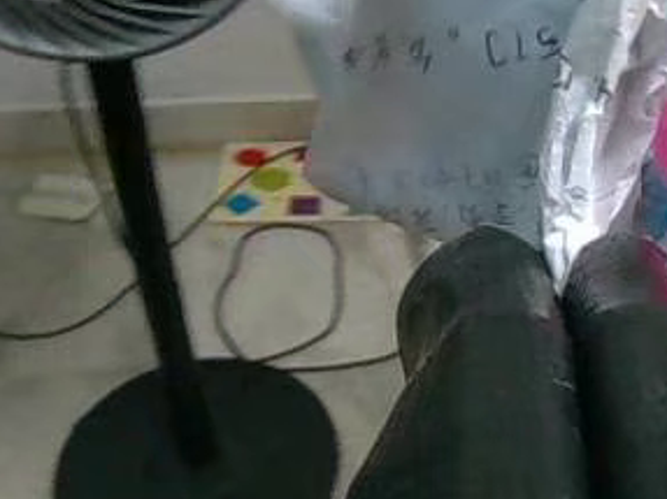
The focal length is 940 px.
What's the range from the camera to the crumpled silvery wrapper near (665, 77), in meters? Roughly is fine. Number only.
0.10

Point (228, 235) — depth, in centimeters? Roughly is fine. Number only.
133

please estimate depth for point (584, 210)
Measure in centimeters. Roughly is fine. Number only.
10

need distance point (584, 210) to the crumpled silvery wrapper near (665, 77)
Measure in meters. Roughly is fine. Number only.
0.02

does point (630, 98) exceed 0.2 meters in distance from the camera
No.

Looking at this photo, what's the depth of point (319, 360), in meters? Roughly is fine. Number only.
1.14

